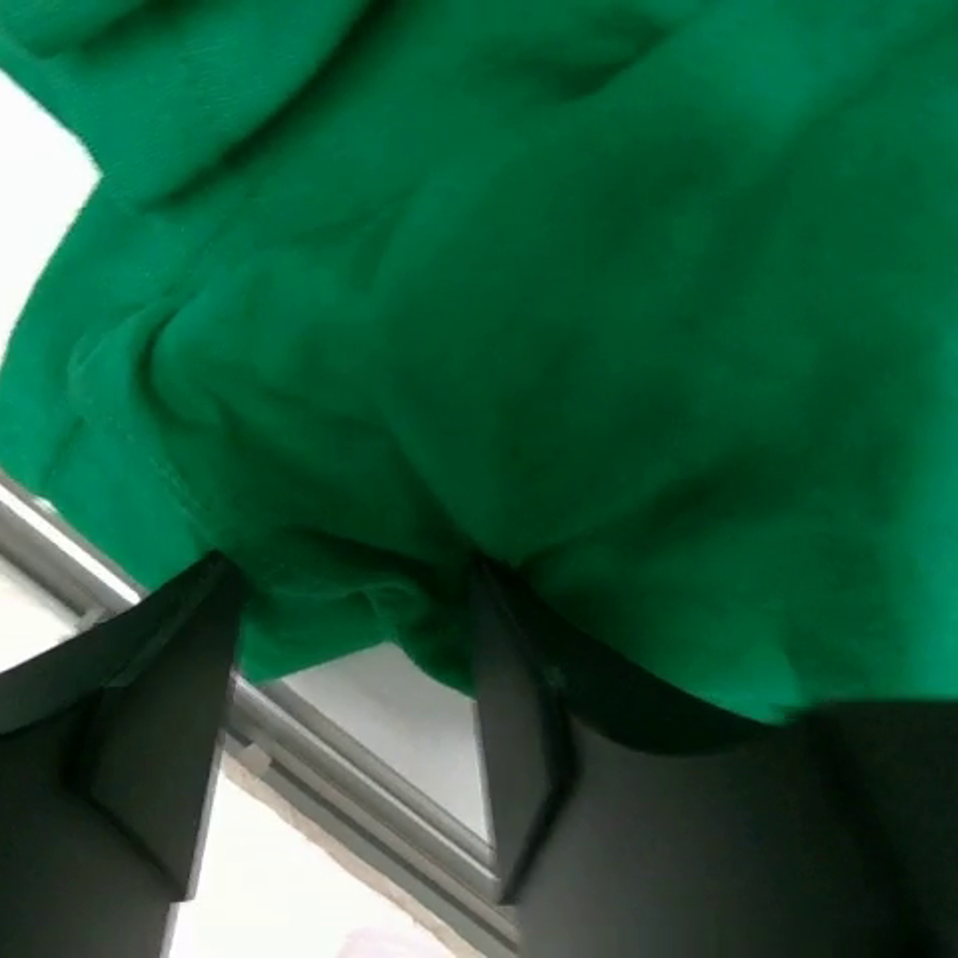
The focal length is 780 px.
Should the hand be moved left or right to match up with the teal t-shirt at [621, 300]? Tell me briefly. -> Right!
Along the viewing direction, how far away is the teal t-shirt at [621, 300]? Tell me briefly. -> Close to 10.7 centimeters.
